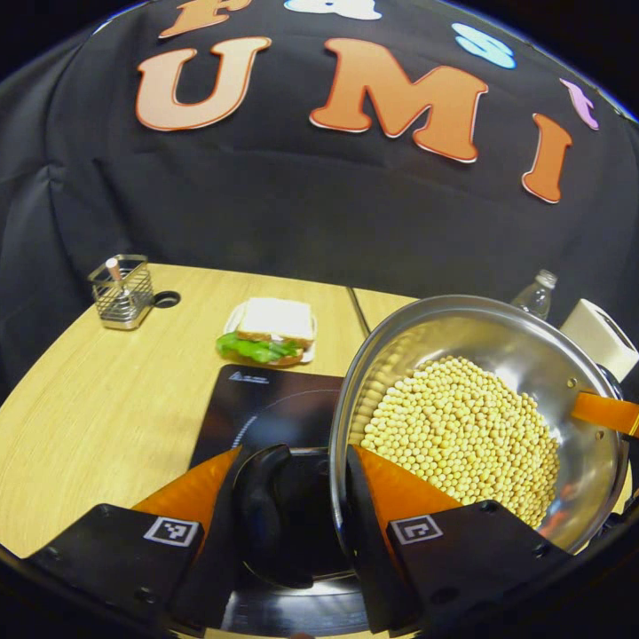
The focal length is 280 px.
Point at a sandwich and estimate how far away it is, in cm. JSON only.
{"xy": [272, 335], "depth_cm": 38.4}
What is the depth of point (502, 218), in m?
0.48
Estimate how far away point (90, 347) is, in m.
0.36
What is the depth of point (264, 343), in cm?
38.3
